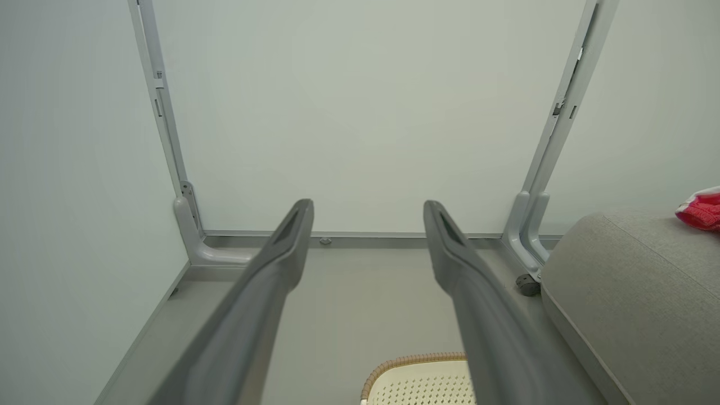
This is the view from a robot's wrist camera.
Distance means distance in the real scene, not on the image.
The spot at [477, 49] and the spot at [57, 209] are 79.8 centimetres apart.
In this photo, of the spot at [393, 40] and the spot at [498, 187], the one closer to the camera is the spot at [393, 40].
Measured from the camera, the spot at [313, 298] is 69.5 centimetres away.
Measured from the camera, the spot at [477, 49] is 62.0 centimetres away.
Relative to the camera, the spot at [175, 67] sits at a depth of 57.4 centimetres.
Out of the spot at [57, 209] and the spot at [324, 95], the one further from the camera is the spot at [324, 95].
